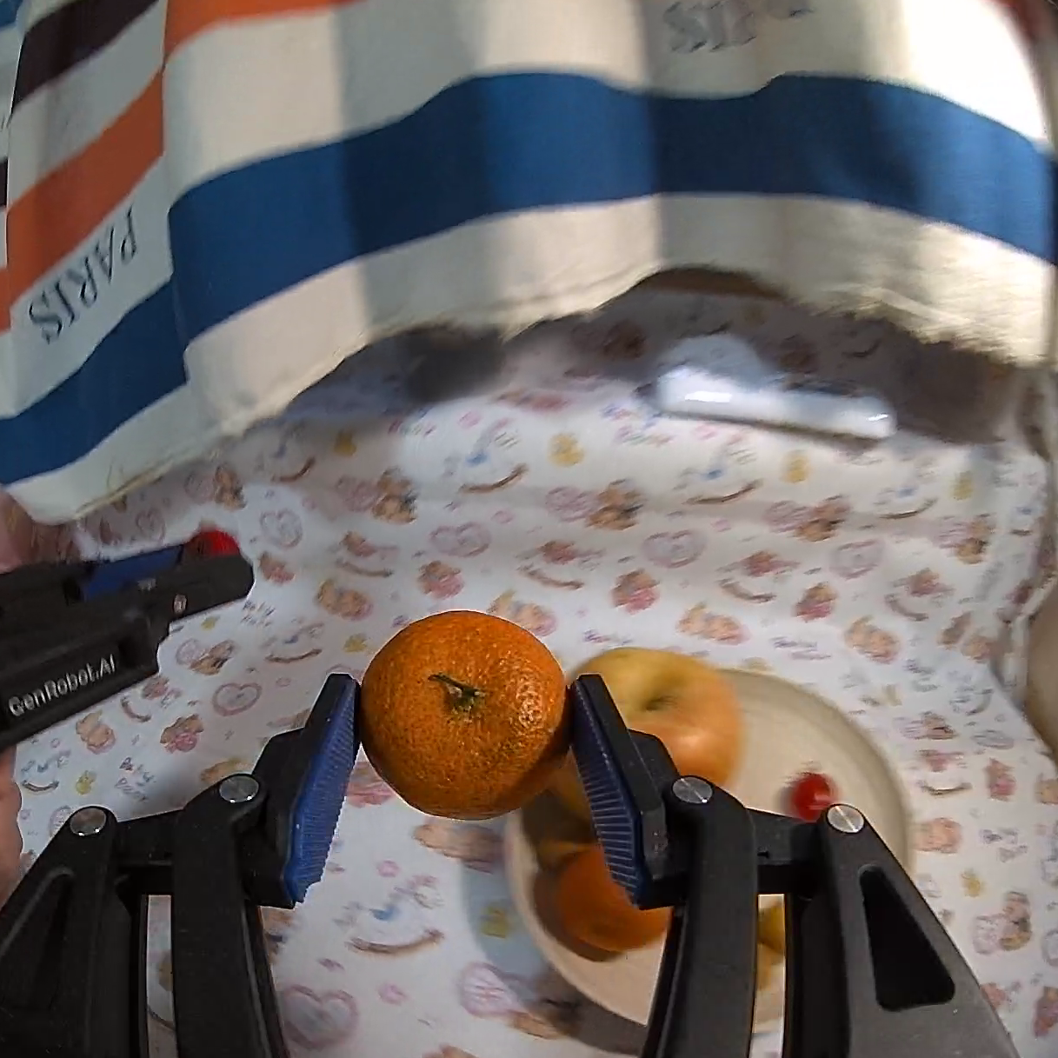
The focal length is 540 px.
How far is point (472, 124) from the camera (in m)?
0.16
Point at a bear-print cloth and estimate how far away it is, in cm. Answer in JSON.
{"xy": [882, 575], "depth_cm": 27.9}
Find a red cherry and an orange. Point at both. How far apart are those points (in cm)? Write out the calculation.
Red cherry: at (810, 791), depth ≈ 19.5 cm
Orange: at (462, 701), depth ≈ 10.6 cm
Offset across the image ≈ 18.4 cm
Depth offset = 19.5 − 10.6 = 8.9 cm
Straight-line distance = √(offset across the image² + depth offset²) = √(18.4² + 8.9²) = 20.4 cm
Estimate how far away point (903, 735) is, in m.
0.25
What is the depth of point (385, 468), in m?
0.32
